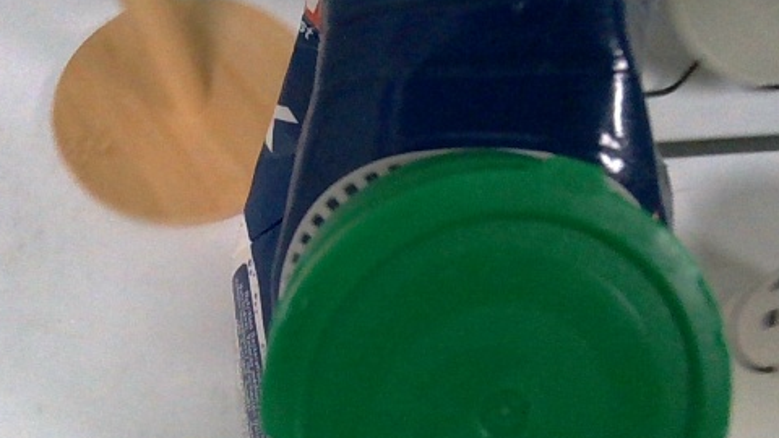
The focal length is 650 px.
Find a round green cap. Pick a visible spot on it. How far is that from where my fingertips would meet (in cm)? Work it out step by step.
Where the fingertips would meet: at (395, 401), depth ≈ 10.2 cm
Round green cap: at (495, 375), depth ≈ 5.7 cm
Forward = object depth − fingertip depth = 5.7 − 10.2 = -4.5 cm
Right of the fingertips ≈ 0.5 cm
Down from the fingertips ≈ -1.2 cm
Straight-line distance = √(forward² + right² + down²) = √((-4.5)² + 0.5² + (-1.2)²) = 4.7 cm
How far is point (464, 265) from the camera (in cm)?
5.5
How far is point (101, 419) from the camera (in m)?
0.263
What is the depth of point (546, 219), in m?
0.053
